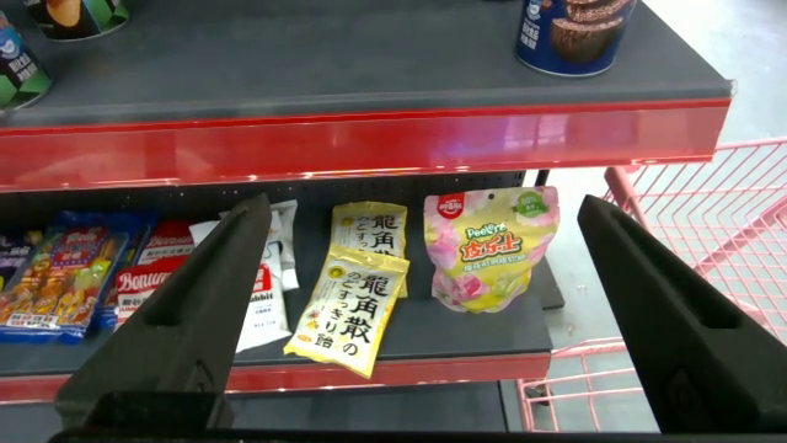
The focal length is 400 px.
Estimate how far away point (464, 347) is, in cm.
57.8
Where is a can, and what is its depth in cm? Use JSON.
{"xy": [572, 30], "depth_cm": 23.3}
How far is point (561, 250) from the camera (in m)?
1.296
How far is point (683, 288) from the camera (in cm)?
9.1
